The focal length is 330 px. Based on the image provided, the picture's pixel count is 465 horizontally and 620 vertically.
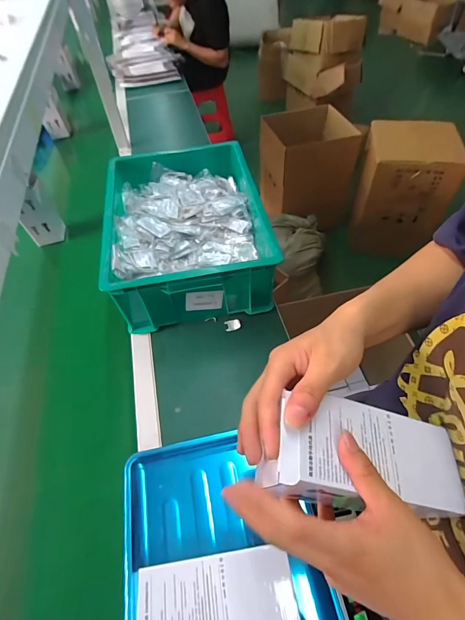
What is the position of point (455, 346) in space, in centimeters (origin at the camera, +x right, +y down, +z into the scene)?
(18.9, 3.1, 27.8)

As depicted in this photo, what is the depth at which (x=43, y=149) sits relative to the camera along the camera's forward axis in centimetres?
139.2

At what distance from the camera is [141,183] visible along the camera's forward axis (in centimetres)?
92.4

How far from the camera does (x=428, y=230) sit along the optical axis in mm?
1665

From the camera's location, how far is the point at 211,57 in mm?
2123

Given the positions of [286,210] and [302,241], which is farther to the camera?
[286,210]

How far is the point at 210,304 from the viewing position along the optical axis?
2.392 feet

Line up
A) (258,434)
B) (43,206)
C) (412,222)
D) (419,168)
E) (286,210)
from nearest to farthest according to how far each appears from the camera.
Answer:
(258,434), (43,206), (419,168), (412,222), (286,210)

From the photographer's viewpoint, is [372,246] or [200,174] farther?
[372,246]

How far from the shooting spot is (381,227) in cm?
170.6

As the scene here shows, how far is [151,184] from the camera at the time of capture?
912 millimetres

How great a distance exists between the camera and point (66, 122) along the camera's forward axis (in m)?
1.46

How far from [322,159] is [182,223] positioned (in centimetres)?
121.2

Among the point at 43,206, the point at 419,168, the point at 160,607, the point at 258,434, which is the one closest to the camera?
the point at 258,434

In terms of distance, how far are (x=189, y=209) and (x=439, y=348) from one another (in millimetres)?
688

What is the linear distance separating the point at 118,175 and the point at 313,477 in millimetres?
849

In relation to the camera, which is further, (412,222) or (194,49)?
(194,49)

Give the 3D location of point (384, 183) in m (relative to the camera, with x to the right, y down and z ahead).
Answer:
(0.740, -0.616, 1.601)

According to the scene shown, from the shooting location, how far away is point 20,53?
27.19 inches

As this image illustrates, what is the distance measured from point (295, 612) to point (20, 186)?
0.54 meters

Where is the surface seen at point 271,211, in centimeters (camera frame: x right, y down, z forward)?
(24.0, -59.9, 200.3)

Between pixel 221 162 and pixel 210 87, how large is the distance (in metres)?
1.86

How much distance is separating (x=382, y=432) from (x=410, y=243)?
1.67m
